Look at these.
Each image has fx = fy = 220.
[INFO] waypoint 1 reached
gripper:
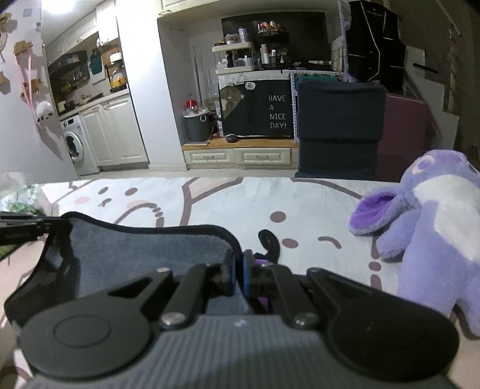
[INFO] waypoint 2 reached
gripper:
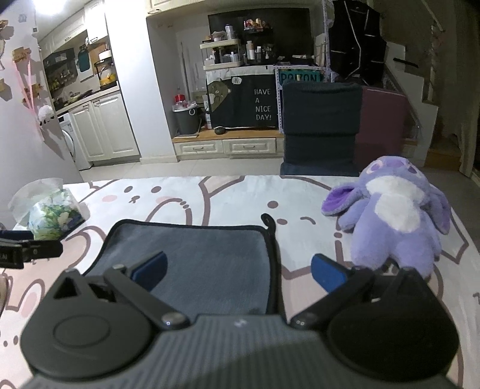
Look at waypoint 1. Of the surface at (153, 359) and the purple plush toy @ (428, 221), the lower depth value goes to the surface at (153, 359).
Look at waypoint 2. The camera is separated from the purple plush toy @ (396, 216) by 25.5 centimeters.
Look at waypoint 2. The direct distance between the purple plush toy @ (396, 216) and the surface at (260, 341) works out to 29.7 centimeters.
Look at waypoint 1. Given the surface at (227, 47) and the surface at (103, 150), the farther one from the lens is the surface at (103, 150).
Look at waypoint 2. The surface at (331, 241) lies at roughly 32.2 centimeters from the camera.
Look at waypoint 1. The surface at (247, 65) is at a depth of 157.3 centimeters.
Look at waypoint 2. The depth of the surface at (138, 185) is 50.8 centimeters.
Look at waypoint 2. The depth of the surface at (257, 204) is 40.9 centimeters.
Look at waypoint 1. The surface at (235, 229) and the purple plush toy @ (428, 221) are 21.4 centimeters apart.
